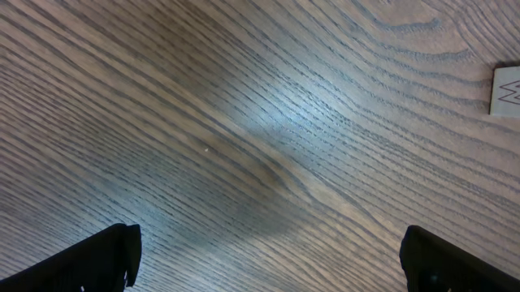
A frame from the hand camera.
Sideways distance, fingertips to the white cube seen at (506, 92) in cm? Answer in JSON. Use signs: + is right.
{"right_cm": 15.5}
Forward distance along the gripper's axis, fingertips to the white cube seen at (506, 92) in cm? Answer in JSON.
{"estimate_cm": 9.2}
